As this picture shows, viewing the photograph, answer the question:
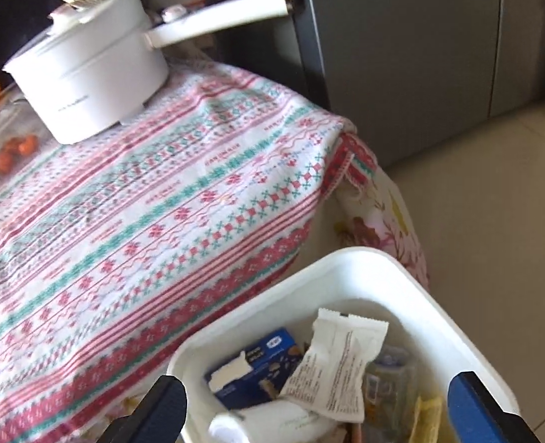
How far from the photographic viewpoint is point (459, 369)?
0.832 ft

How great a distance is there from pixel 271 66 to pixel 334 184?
450 mm

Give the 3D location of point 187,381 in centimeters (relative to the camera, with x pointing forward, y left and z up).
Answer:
(29.6, 7.7, -13.5)

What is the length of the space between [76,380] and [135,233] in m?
0.145

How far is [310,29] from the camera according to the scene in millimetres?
477

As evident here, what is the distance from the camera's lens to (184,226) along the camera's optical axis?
322 mm

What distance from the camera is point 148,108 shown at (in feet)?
1.703

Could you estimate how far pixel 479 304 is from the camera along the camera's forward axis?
20.38 inches

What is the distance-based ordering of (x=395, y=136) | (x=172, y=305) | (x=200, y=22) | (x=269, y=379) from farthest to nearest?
(x=395, y=136) > (x=200, y=22) > (x=269, y=379) > (x=172, y=305)

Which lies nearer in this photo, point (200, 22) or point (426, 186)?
point (200, 22)

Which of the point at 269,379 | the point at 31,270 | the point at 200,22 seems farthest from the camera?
the point at 200,22

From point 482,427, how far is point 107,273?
323 millimetres

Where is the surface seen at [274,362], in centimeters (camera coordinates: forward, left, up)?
(31.8, 0.0, -12.5)

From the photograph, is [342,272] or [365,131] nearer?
[342,272]

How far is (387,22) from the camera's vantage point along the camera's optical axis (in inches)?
19.43

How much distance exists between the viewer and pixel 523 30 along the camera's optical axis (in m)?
0.611

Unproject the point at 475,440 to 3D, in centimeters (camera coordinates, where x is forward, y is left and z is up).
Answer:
(6.3, -4.5, -4.8)

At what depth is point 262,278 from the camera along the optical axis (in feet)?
1.048

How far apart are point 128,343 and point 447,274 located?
1.644 feet

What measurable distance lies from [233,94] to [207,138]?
9.7cm

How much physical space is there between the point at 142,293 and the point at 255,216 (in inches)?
4.32

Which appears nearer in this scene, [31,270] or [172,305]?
[172,305]

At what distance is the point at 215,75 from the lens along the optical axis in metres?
0.540
